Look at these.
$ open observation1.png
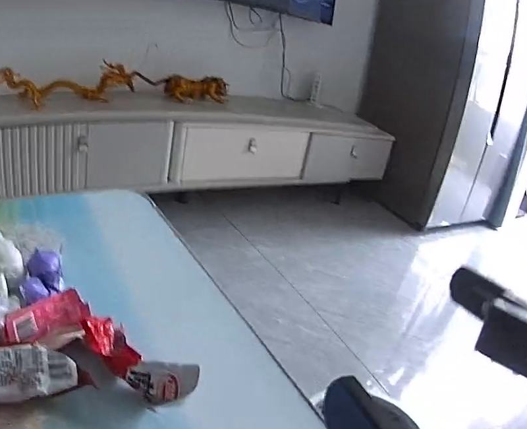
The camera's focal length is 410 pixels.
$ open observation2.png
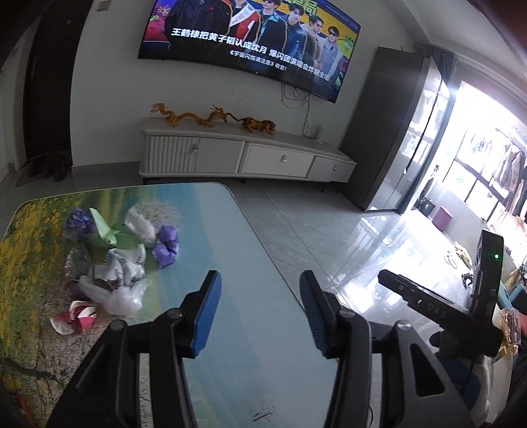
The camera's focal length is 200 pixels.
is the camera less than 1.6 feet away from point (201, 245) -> yes
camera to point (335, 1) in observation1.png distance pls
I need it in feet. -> Looks like 5.5 feet.
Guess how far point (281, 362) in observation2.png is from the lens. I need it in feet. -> That's 0.7 feet.
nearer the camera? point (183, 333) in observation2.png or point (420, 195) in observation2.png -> point (183, 333) in observation2.png
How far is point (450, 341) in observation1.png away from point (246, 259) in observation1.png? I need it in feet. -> Just about 2.5 feet.
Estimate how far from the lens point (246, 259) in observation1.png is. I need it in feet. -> 4.5 feet, roughly.
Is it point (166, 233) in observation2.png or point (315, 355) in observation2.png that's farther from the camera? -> Point (166, 233) in observation2.png, it's more distant.
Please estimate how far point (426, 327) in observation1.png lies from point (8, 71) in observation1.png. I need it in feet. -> Looks like 5.3 feet.
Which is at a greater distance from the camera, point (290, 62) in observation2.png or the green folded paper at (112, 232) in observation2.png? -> Point (290, 62) in observation2.png, I'd say.
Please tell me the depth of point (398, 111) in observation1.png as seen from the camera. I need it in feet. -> It's roughly 6.6 feet from the lens.
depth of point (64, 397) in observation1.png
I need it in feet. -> That's 0.8 feet.
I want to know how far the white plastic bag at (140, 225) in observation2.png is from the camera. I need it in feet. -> Around 0.8 feet.
